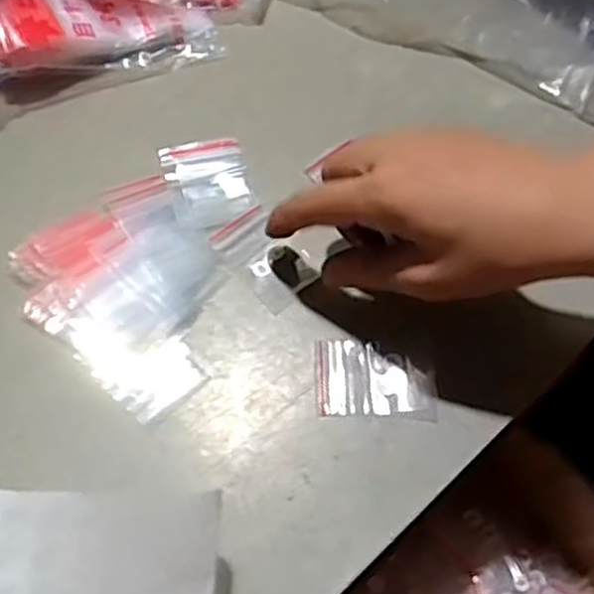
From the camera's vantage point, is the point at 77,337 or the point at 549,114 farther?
the point at 549,114

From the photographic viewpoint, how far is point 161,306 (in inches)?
15.34

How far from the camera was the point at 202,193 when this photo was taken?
1.405 ft

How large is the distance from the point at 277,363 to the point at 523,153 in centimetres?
15.9

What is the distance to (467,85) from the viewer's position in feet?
1.57

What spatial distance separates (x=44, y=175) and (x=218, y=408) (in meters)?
0.18

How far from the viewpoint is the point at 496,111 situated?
477 millimetres

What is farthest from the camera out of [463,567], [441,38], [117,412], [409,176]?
[441,38]

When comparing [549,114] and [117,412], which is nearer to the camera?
[117,412]

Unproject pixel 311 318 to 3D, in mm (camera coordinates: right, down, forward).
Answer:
(8, 11, 396)

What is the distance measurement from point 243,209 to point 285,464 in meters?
0.15

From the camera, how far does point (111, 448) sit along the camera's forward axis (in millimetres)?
358

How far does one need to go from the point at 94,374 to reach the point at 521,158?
8.94 inches

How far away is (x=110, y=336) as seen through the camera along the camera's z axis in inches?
14.86

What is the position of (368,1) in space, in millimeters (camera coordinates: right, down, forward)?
(51, -211, 515)

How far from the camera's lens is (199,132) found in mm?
464

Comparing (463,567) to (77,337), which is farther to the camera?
(463,567)

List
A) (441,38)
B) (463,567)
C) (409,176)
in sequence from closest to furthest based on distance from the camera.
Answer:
(409,176) → (463,567) → (441,38)

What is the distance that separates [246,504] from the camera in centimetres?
35.0

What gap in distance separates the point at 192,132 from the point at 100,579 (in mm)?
279

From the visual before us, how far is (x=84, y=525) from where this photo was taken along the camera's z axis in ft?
0.88

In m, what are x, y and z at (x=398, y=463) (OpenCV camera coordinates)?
(0.048, 0.078, 0.361)

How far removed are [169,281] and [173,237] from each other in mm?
28
